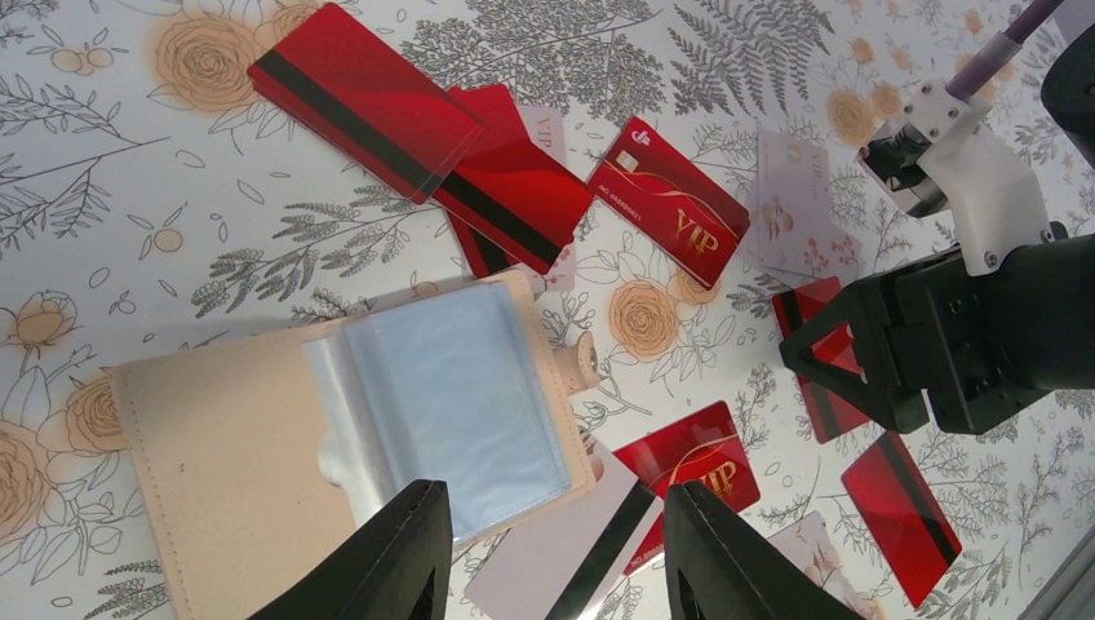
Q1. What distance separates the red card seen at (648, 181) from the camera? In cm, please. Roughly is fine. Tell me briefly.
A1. The camera sees the red card seen at (648, 181) at a depth of 29 cm.

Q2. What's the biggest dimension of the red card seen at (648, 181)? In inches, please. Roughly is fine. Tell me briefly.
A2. From one end to the other, the red card seen at (648, 181) is roughly 3 in.

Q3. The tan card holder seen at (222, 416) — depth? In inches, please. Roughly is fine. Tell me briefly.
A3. The tan card holder seen at (222, 416) appears at a camera distance of 7 in.

